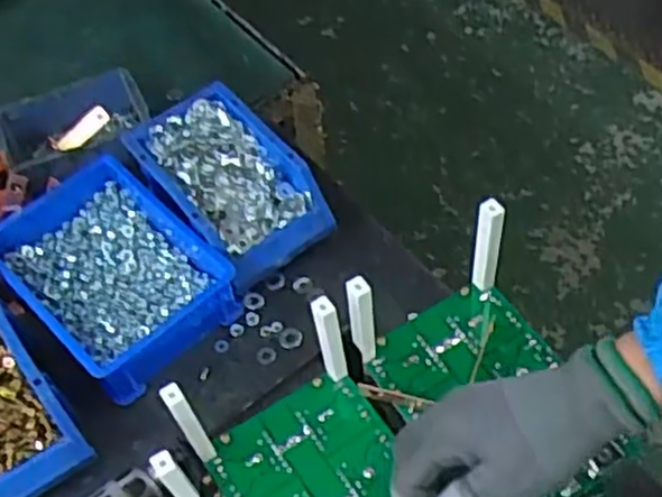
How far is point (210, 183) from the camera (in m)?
0.711
